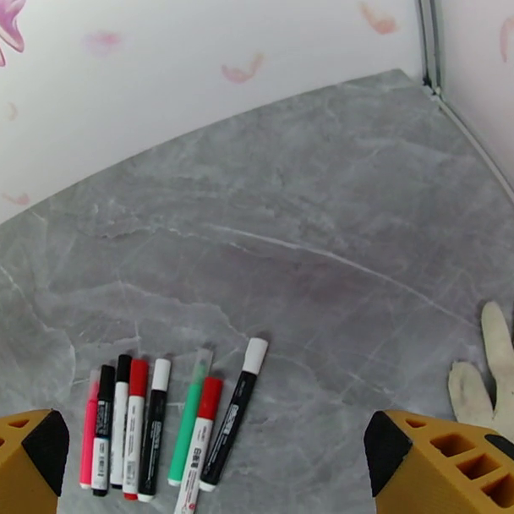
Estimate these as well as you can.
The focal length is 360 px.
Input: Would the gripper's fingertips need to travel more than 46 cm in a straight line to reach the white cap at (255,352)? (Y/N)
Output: N.
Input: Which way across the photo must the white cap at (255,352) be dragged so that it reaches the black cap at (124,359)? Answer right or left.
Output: Left.
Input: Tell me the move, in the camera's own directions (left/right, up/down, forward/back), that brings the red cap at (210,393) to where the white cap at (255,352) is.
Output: 4 cm right, 4 cm up and 1 cm forward.
